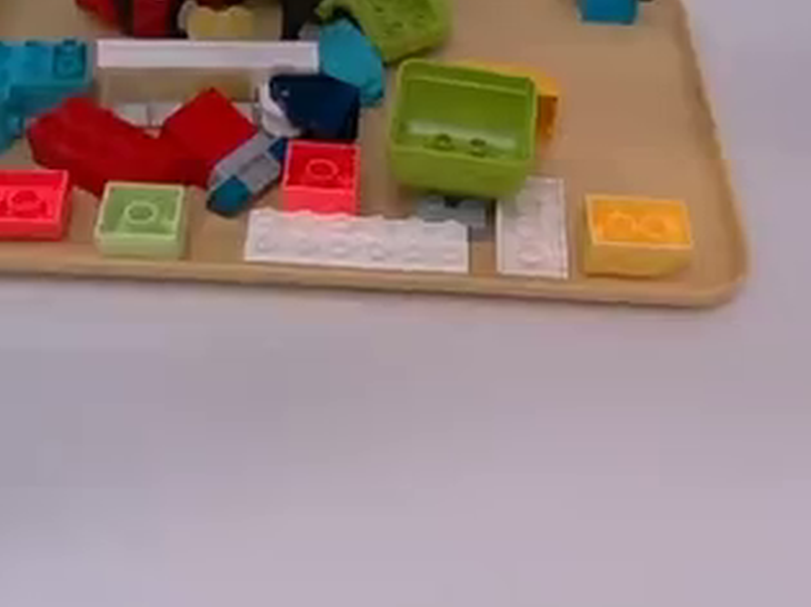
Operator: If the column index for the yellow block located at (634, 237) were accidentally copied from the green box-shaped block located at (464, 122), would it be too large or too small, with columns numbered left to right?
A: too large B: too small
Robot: B
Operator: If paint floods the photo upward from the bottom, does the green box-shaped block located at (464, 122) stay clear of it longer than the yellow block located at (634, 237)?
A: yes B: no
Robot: A
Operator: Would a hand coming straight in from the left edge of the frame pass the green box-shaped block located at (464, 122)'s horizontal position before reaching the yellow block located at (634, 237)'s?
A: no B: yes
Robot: B
